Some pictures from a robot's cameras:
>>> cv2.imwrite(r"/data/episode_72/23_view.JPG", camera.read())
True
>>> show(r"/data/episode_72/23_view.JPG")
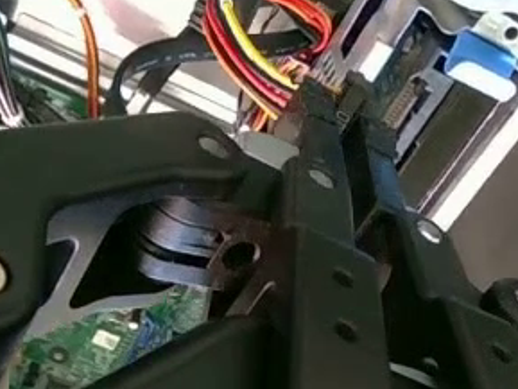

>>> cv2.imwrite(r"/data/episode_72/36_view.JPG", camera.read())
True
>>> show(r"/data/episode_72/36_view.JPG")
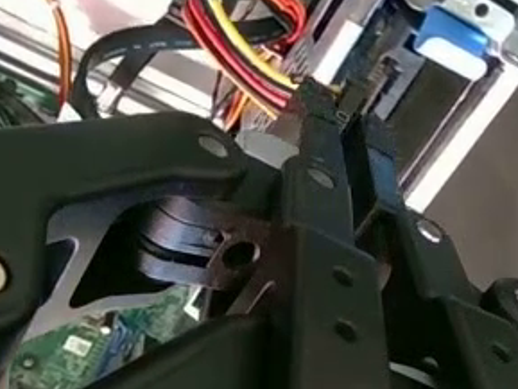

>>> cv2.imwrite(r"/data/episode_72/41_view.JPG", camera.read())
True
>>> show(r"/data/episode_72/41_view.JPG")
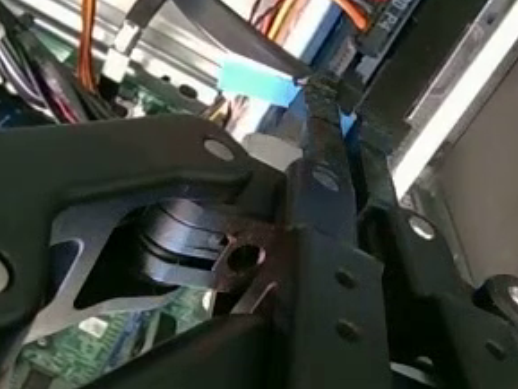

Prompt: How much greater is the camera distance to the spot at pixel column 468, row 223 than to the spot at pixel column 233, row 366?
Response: 7.6 inches

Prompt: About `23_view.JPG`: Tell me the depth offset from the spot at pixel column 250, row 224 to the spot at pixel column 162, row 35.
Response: 8.1 inches

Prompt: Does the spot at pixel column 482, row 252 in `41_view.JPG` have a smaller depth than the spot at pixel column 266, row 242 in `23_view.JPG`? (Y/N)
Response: N

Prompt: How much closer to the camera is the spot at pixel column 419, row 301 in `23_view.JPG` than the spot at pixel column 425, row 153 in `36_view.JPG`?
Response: 3.0 inches

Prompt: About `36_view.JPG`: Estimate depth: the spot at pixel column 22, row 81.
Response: 12.7 inches

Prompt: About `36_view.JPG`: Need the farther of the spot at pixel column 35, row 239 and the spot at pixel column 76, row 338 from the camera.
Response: the spot at pixel column 76, row 338

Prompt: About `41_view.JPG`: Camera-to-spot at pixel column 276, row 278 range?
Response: 3.7 inches

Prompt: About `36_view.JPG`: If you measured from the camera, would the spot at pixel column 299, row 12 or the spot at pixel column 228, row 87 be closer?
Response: the spot at pixel column 299, row 12

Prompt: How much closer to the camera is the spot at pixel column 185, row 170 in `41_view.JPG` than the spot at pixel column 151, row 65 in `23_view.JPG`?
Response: 3.9 inches

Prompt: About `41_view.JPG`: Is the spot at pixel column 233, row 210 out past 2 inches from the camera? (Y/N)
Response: Y

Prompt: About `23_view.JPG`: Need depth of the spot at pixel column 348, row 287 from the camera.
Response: 3.6 inches

